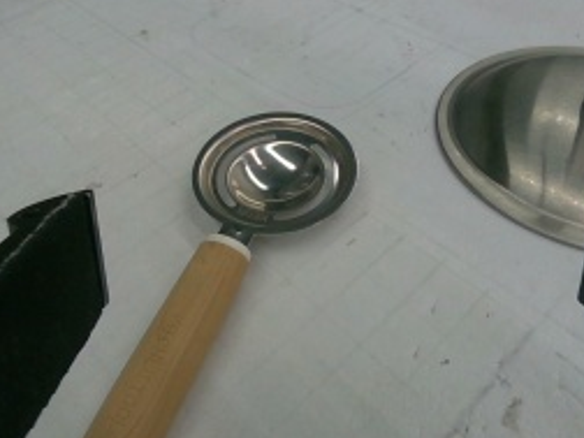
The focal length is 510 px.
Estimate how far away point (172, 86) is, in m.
0.296
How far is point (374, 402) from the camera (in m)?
0.164
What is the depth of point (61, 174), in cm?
25.1
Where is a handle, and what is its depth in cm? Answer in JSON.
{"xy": [128, 427], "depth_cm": 15.0}
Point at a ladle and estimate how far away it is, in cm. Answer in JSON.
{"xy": [274, 165], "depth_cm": 23.2}
